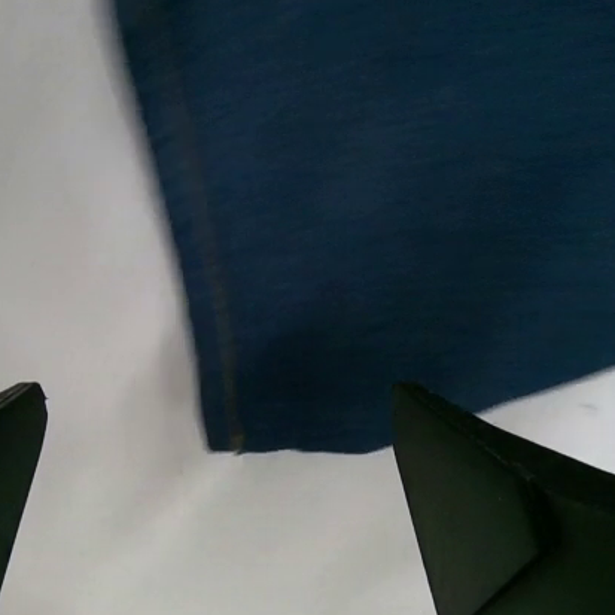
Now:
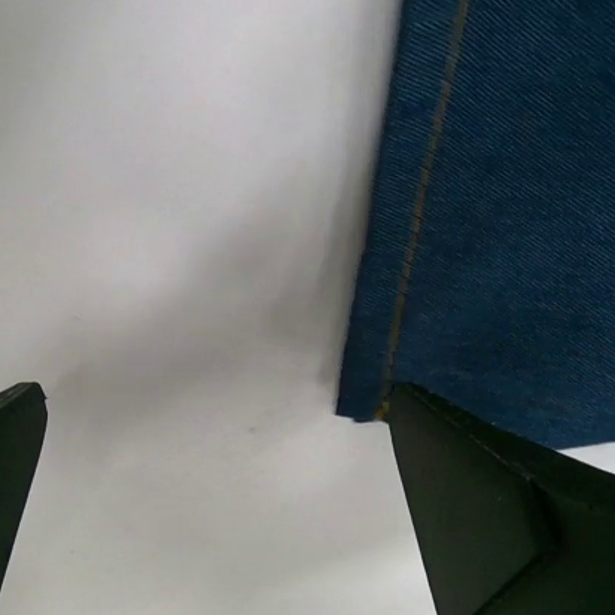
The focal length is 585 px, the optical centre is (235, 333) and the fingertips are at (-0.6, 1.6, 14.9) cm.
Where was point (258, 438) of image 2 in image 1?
[183, 480]
